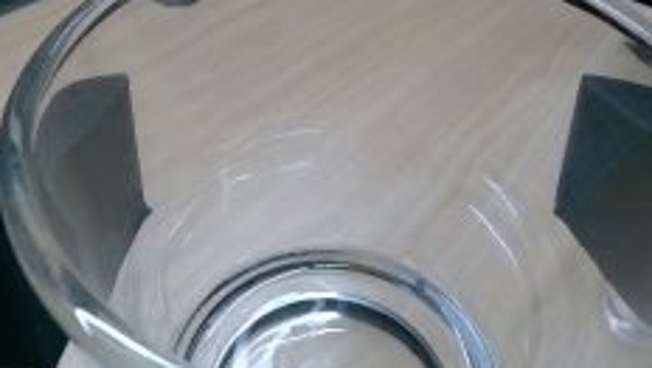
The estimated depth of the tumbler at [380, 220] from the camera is 16.8 cm.
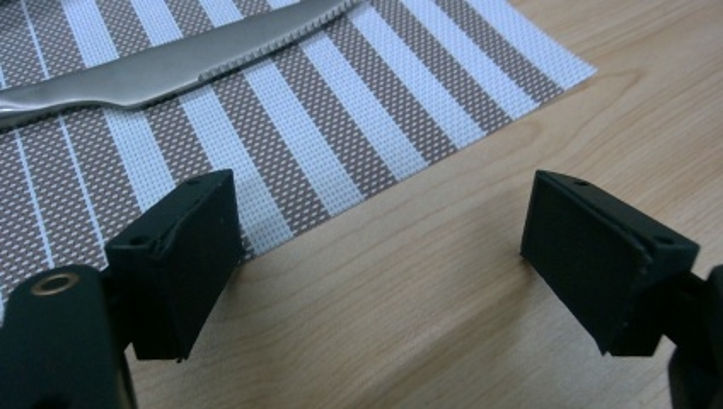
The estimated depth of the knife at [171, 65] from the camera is 12.2 cm.
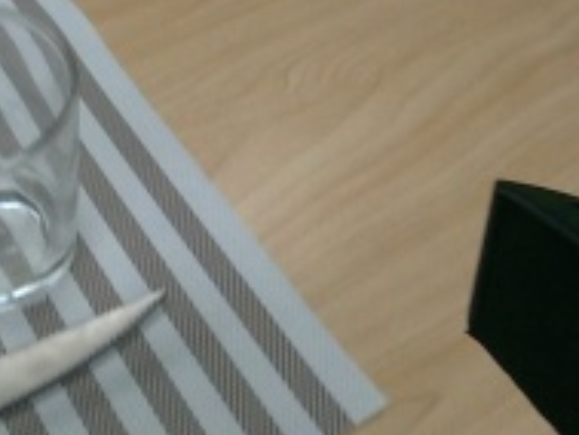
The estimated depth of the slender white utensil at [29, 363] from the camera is 21.4 cm.
